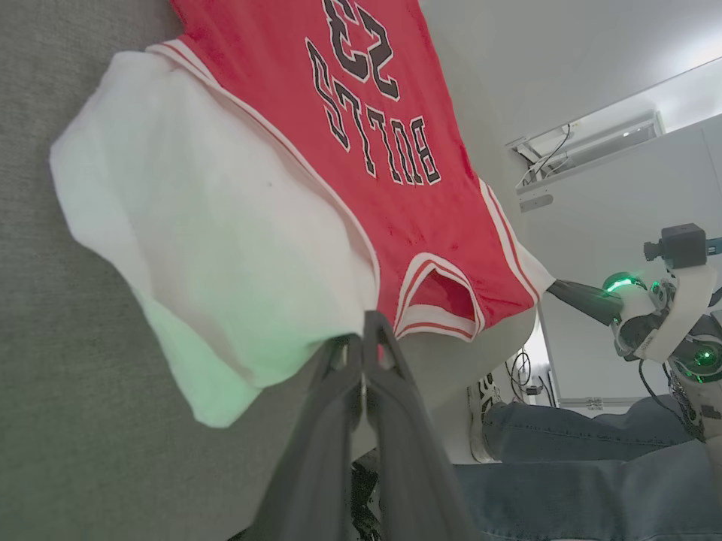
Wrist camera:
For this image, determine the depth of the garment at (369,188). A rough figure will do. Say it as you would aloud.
two hundred forty-one millimetres

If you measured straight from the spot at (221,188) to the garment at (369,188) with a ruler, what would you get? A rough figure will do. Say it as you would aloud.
one hundred twenty-seven millimetres

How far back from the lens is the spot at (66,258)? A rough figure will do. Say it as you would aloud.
one hundred thirty-three millimetres

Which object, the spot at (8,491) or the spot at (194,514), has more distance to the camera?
the spot at (194,514)

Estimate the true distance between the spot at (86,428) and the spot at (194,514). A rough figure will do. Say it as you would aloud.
fifty-eight millimetres

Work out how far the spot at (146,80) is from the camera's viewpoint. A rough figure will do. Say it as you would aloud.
one hundred thirty-five millimetres

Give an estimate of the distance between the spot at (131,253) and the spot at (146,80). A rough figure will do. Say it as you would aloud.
sixty-eight millimetres

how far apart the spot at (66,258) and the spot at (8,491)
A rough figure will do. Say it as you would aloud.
seventy-nine millimetres

